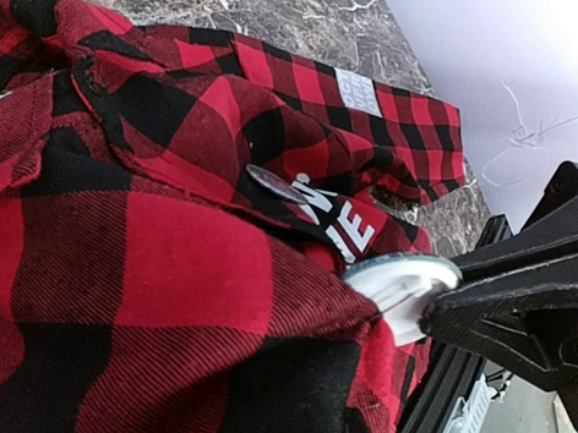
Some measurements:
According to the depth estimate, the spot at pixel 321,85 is 39cm from the camera.
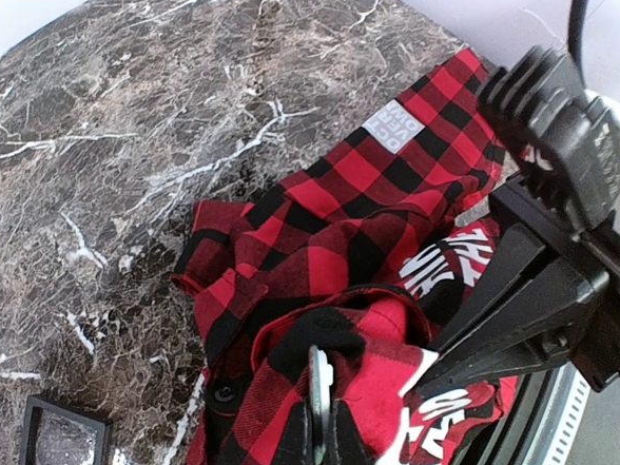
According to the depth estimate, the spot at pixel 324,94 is 40cm from the camera.
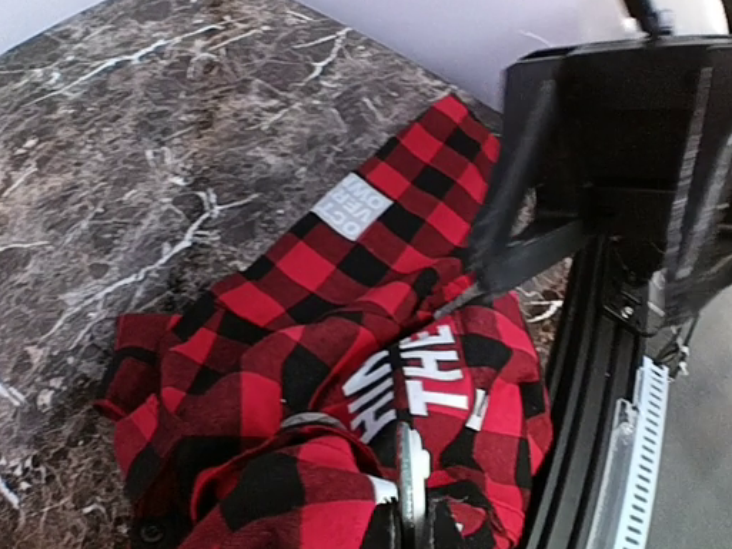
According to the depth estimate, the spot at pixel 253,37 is 57cm from the camera.
